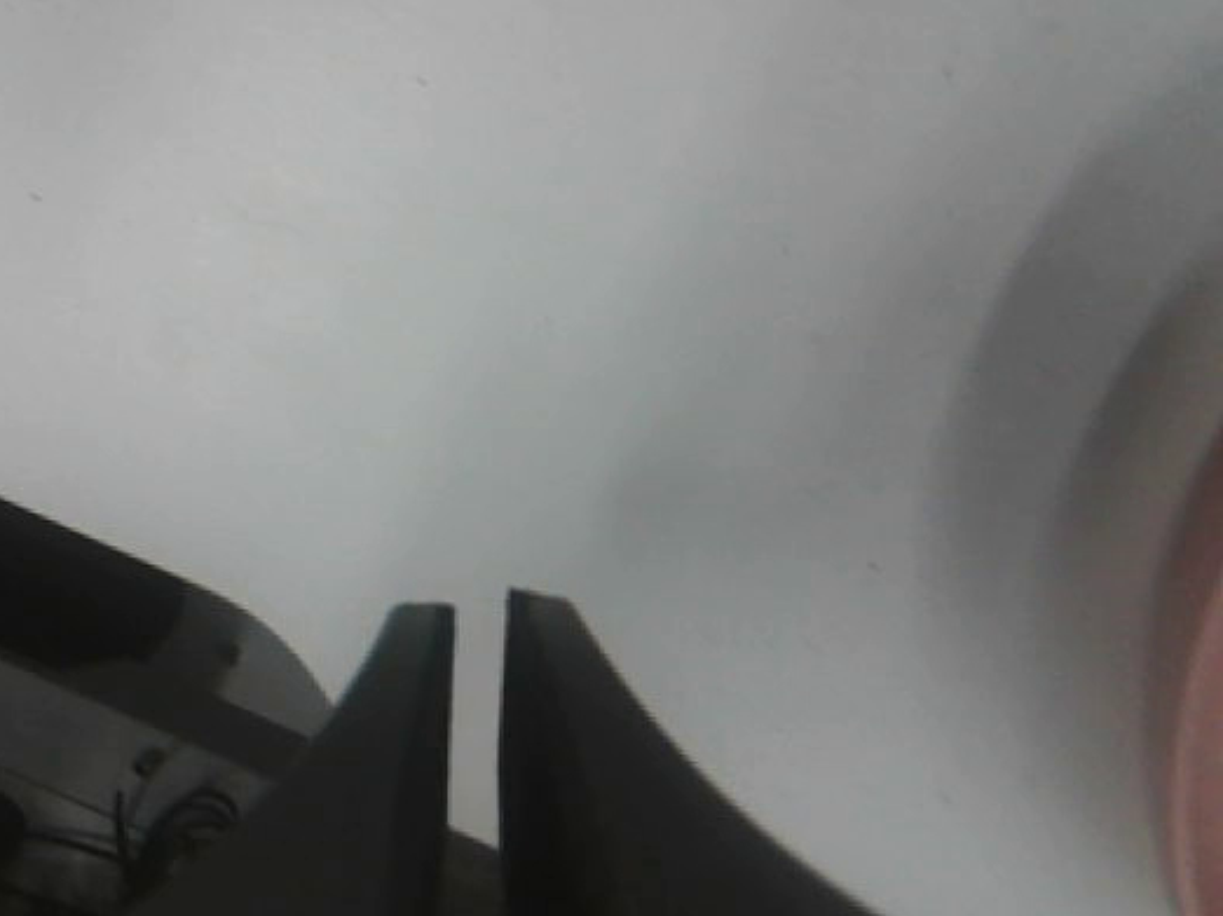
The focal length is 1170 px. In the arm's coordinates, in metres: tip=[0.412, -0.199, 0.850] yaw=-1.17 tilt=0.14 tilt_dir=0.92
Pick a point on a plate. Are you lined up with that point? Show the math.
Plate: at (1200, 802)
Going straight down, the gripper lands at: (499, 426)
Gap right in the image ≈ 0.127 m
Gap up in the image ≈ -0.062 m
Image right, in the arm's axes = (cos(yaw), sin(yaw)) = (cos(-1.17), sin(-1.17)) = (0.390, -0.921)
Image up, in the arm's axes = (-sin(yaw), cos(yaw)) = (0.921, 0.390)
Move = gap right * image right + gap up * image up = 0.127 * (0.390, -0.921) + (-0.062) * (0.921, 0.390) = (-0.008, -0.141) m
New position = tip + move = (0.412, -0.199) + (-0.008, -0.141) = (0.404, -0.340) m
Distance to move = sqrt((-0.008)^2 + (-0.141)^2) = 0.141 m
Lined up (within 0.02 m)? 0.141 >= 0.02, so no
